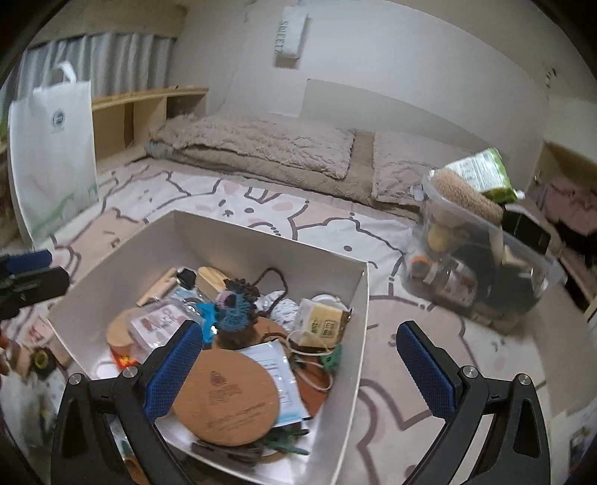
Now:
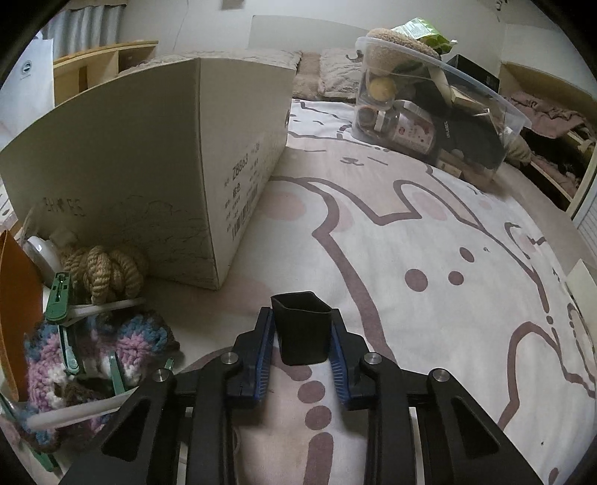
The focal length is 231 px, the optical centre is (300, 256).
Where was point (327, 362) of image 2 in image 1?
out of view
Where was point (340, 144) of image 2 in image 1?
[391, 308]
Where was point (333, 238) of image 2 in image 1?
[368, 447]
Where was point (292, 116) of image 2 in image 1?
[348, 249]
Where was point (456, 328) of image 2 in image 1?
out of view
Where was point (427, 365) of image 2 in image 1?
out of view
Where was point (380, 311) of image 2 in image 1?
out of view
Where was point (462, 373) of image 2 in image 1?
out of view
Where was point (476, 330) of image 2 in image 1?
out of view
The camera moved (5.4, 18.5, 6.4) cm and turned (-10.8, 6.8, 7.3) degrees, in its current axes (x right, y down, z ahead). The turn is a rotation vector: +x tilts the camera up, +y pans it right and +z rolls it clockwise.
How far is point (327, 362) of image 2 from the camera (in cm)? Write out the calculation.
In image 1: out of view, so can't triangulate
Depth by eye ≈ 10.4 cm
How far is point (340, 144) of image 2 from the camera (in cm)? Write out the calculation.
In image 1: (391, 308)
Lens distortion: too large to triangulate
Depth by eye ≈ 34.8 cm
